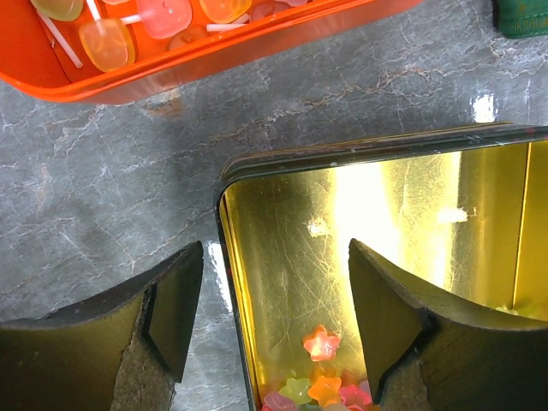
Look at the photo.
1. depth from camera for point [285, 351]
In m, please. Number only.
0.204
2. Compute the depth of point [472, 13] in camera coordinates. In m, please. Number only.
0.166
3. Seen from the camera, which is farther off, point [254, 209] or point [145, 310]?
point [254, 209]
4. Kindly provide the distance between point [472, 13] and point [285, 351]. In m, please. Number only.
0.211
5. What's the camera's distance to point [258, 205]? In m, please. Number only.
0.179
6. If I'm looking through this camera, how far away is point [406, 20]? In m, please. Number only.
0.165
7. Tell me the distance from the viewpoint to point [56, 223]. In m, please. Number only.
0.175
